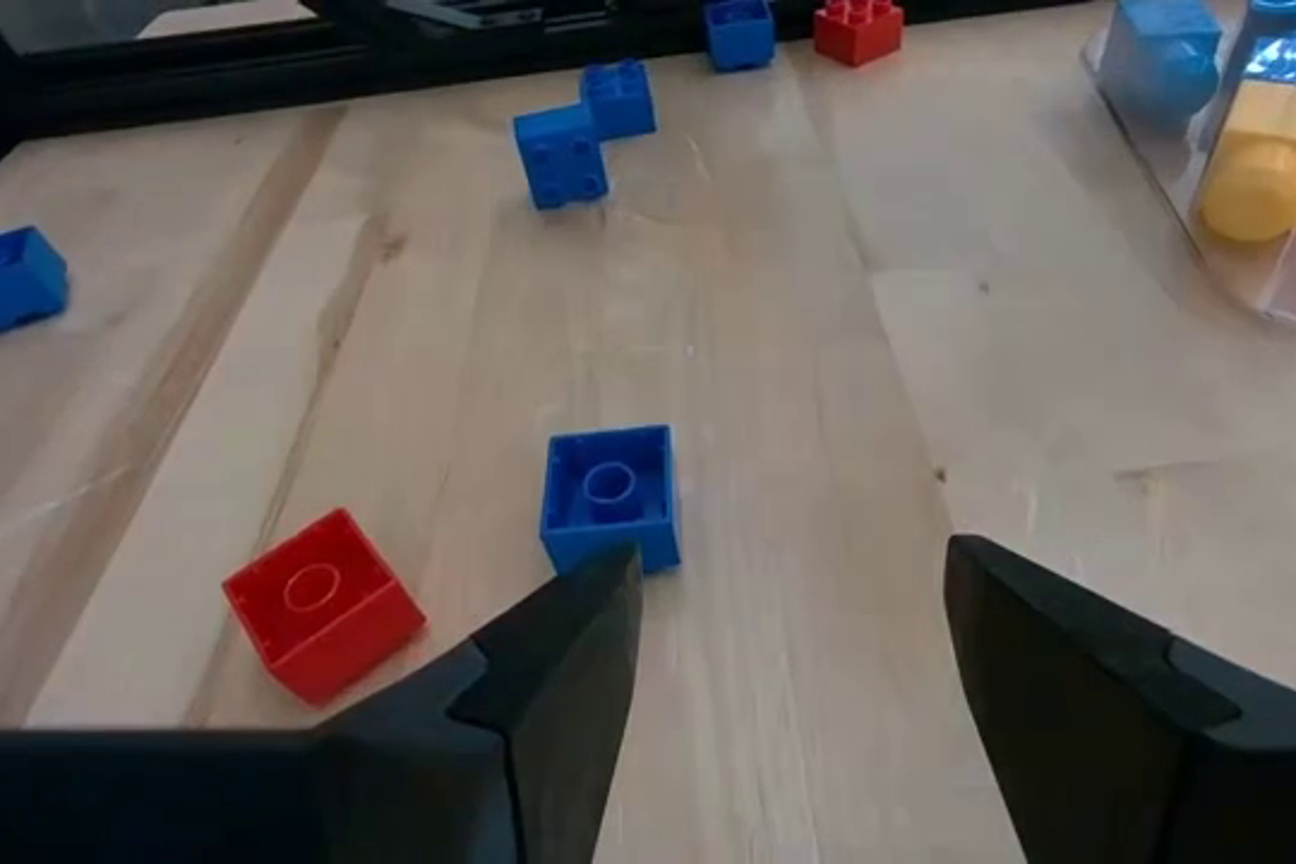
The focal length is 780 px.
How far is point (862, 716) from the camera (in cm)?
17.1
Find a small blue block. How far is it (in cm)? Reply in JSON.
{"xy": [8, 267], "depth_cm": 29.0}
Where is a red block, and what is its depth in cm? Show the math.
Position in the image: (327, 613)
Edges: (278, 549), (367, 670)
Apparent span = √((367 - 278)² + (670 - 549)²) = 150 px
Real span ≈ 3.6 cm
Depth = focal length · real span / apparent span = 780 · 3.6 / 150 = 18.7 cm
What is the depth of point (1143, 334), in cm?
24.2
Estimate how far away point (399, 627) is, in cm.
18.6
